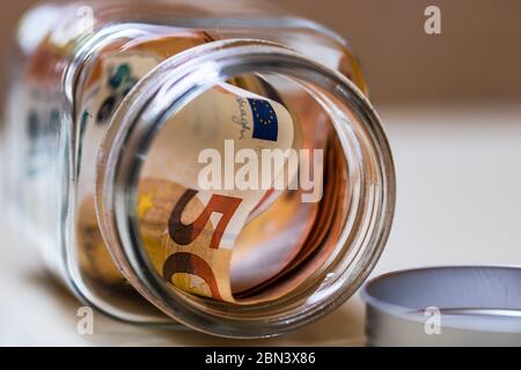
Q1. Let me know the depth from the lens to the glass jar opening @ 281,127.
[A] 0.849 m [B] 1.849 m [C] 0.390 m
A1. [C] 0.390 m

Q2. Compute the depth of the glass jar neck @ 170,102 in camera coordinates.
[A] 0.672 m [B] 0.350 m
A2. [B] 0.350 m

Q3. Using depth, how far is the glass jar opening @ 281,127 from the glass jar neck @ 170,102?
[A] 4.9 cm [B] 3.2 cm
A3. [A] 4.9 cm

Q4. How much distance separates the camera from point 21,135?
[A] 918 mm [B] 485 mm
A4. [B] 485 mm

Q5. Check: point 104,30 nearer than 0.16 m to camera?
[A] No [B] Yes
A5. [A] No

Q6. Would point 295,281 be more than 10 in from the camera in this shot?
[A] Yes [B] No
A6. [A] Yes

